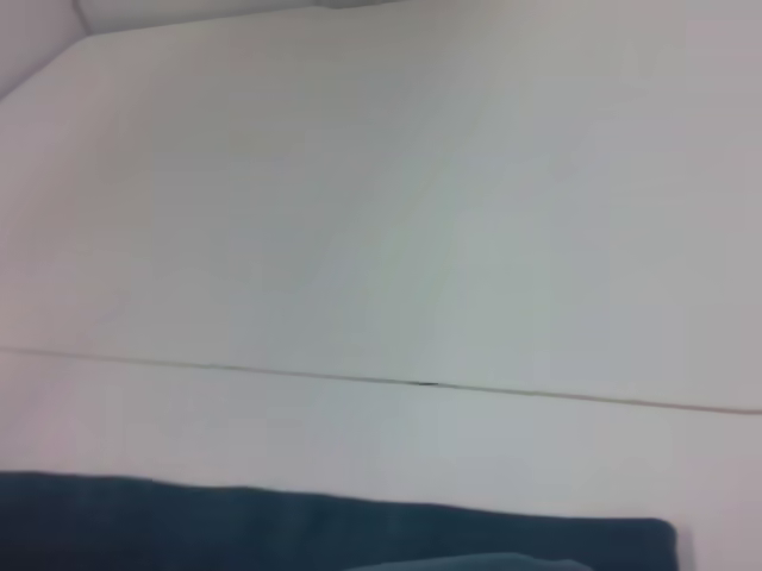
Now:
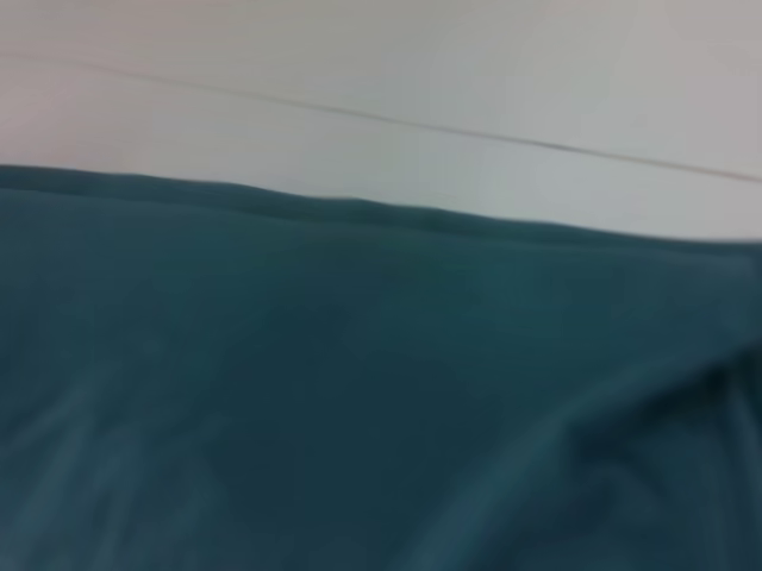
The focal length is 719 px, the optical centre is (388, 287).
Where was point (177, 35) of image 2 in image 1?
[100, 306]
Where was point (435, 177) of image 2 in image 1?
[342, 431]
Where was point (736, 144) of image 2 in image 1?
[616, 371]
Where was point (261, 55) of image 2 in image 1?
[178, 319]
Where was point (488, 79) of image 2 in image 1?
[388, 324]
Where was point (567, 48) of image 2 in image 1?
[457, 288]
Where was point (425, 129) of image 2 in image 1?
[332, 380]
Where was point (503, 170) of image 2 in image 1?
[405, 417]
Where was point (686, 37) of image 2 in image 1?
[560, 269]
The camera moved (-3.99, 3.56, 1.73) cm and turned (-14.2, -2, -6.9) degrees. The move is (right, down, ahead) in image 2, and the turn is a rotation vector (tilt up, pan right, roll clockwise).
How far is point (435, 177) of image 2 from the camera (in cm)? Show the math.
In image 1: (342, 431)
Lens distortion: small
With the camera's turn undone = (342, 431) rotated by (14.2, 2, 6.9) degrees = (362, 246)
Parallax in x = 362 - 435 = -73 px
Pixels from centre = 362 - 388 = -26 px
Depth = (focal length * move right - pixels from centre * move ahead) / parallax = (719 * (-3.99) - (-26) * 1.73) / (-73) = (-2868.81 - (-44.98)) / (-73) = -2823.83 / (-73) = 38.7 cm
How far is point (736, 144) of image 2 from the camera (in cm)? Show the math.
In image 1: (616, 371)
Lens distortion: small
With the camera's turn undone = (616, 371) rotated by (14.2, 2, 6.9) degrees = (642, 221)
Parallax in x = 642 - 736 = -94 px
Pixels from centre = 642 - 388 = 254 px
Depth = (focal length * move right - pixels from centre * move ahead) / parallax = (719 * (-3.99) - 254 * 1.73) / (-94) = (-2868.81 - 439.42) / (-94) = -3308.23 / (-94) = 35.2 cm
